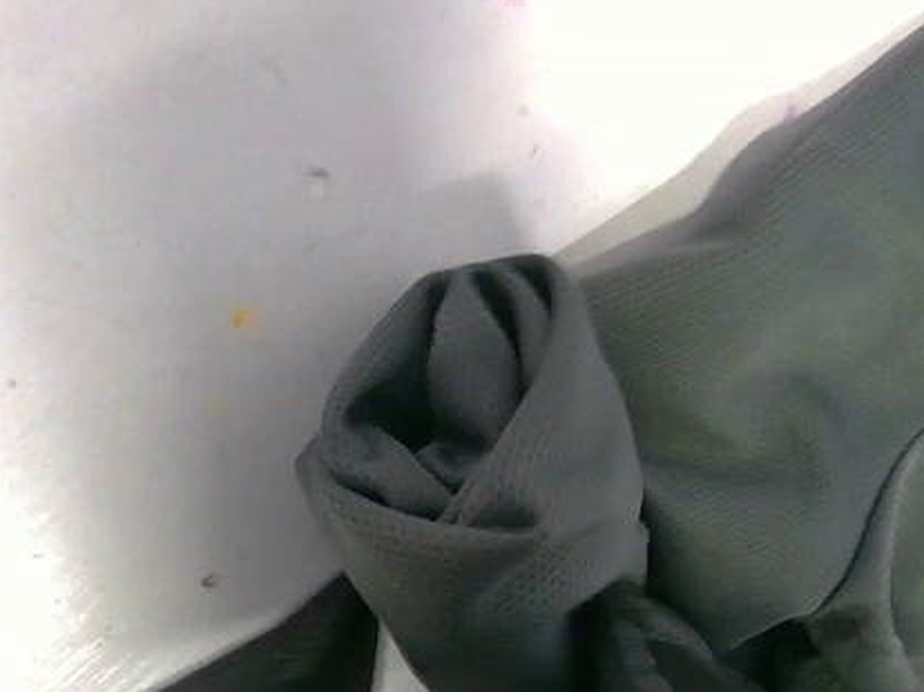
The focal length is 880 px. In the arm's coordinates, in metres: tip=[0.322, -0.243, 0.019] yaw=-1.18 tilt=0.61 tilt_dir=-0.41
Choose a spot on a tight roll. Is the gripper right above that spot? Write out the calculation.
Tight roll: pixel (472, 449)
Going straight down, the gripper lands at: (477, 580)
Gap right in the image ≈ -0.007 m
Gap up in the image ≈ 0.032 m
Image right, in the arm's axes = (cos(yaw), sin(yaw)) = (cos(-1.18), sin(-1.18)) = (0.381, -0.925)
Image up, in the arm's axes = (-sin(yaw), cos(yaw)) = (0.925, 0.381)
Move = gap right × image right + gap up × image up = -0.007 × (0.381, -0.925) + 0.032 × (0.925, 0.381) = (0.027, 0.019) m
Target = tip + move = (0.322, -0.243) + (0.027, 0.019) = (0.349, -0.224) m
Distance to move = √(0.027² + 0.019²) = 0.033 m
Lined up (within 0.02 m)? 0.033 ≥ 0.02, so no
